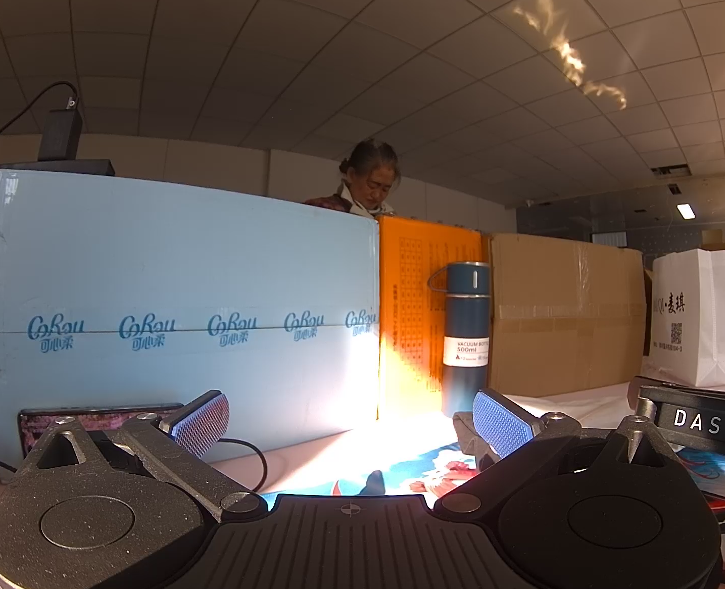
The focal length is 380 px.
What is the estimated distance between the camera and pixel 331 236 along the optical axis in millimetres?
447

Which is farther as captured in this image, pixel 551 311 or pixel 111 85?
pixel 111 85

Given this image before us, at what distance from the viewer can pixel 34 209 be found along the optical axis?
0.219 m

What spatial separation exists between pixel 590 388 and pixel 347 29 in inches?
95.61

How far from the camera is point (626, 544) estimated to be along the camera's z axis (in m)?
0.040

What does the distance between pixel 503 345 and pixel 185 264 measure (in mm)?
478

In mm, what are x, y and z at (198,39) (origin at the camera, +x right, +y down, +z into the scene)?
(-1090, -1736, 1942)

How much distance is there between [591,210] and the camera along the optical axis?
5192 mm

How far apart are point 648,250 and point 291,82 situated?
577.9 centimetres

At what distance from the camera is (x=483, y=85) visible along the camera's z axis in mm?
2630

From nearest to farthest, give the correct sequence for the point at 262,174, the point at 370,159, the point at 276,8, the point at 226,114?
the point at 370,159
the point at 276,8
the point at 226,114
the point at 262,174

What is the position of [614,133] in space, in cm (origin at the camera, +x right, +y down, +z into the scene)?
(260.5, -166.3, 298.8)

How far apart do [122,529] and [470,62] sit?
3008 mm

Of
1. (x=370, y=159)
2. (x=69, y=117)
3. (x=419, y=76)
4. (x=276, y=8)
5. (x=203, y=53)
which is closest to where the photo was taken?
(x=69, y=117)

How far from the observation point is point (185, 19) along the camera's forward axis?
1.712 meters

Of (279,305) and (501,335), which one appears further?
(501,335)

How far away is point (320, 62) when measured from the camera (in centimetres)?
241.0

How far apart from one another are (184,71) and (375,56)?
4.820 ft

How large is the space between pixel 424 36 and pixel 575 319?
2.302m

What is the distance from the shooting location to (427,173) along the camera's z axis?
4.806 metres

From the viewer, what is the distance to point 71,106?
0.284 m

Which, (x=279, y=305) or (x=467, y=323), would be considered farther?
(x=467, y=323)

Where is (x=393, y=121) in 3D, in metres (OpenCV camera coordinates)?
(0.312, -1.688, 3.404)
